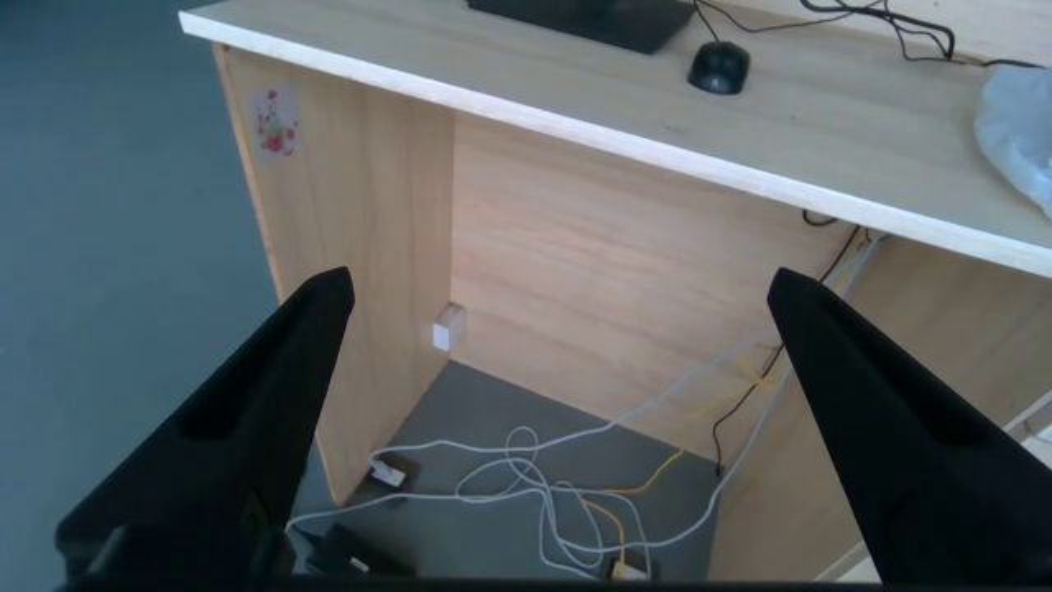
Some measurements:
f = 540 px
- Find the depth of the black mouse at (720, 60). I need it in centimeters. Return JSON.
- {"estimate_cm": 48.2}
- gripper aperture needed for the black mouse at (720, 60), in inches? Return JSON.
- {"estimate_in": 1.9}
